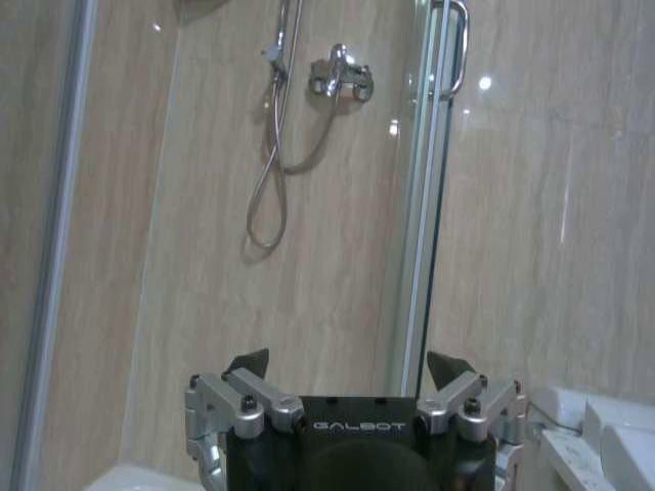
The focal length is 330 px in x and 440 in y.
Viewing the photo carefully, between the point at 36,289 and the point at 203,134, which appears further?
the point at 203,134

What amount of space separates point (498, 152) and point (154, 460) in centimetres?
125.8

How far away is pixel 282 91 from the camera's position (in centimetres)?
104.6

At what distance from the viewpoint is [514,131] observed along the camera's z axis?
3.327 ft

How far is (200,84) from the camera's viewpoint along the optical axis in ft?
3.52

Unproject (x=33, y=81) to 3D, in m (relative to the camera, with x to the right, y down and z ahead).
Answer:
(-0.591, -0.250, 0.666)

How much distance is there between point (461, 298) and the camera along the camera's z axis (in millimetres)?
995

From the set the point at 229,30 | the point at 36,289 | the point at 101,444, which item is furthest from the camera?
the point at 229,30

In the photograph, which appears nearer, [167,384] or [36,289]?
[36,289]

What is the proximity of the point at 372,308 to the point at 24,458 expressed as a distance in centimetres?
85.4

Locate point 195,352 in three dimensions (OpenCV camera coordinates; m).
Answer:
(-0.408, 0.236, 1.012)

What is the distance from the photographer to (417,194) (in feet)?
2.02

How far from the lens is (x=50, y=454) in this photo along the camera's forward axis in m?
0.79

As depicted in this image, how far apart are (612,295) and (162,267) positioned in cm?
134.9

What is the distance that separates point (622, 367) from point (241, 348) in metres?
1.11

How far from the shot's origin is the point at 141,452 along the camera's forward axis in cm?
100.4

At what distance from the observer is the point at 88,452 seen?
2.948ft
